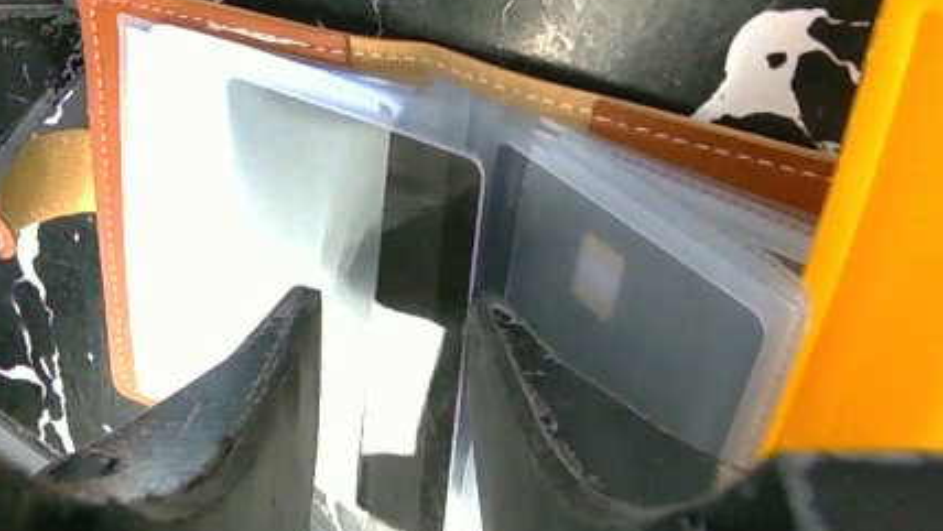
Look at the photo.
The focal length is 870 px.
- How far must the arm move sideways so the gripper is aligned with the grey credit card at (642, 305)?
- Right: 1.3 inches.
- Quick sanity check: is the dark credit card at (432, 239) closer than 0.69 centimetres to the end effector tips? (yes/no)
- No.
